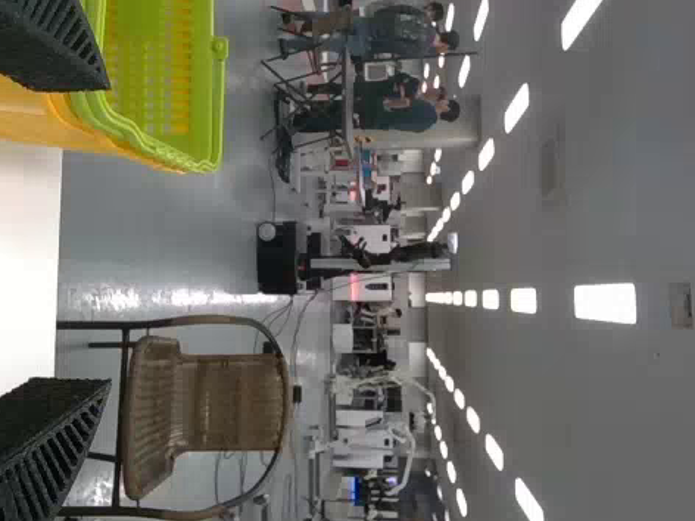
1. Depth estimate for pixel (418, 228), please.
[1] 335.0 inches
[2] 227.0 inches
[1]
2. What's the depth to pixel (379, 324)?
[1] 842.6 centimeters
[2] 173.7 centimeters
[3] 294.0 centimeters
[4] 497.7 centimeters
[1]
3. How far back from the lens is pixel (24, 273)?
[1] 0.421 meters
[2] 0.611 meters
[2]
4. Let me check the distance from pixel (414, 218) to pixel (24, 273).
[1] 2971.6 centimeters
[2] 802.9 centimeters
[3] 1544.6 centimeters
[2]
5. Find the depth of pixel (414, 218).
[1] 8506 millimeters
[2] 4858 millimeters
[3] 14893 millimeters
[1]
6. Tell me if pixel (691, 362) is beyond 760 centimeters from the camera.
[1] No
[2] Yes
[1]
